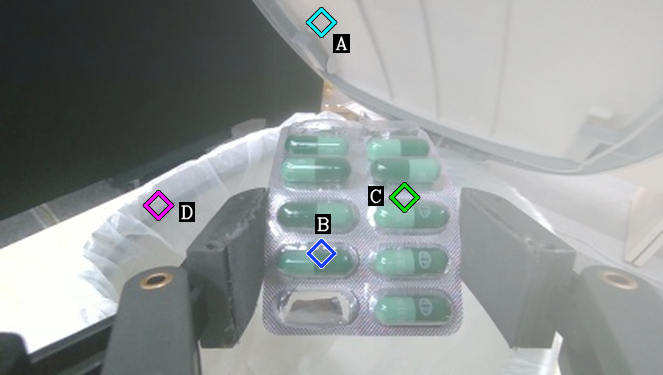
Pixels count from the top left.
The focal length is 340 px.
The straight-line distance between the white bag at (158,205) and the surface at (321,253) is 4.9 in.
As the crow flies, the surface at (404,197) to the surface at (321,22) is 5.3 in.
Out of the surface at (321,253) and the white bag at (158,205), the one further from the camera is the white bag at (158,205).
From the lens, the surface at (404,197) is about 3.8 in away.
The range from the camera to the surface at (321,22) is 7.5 in.
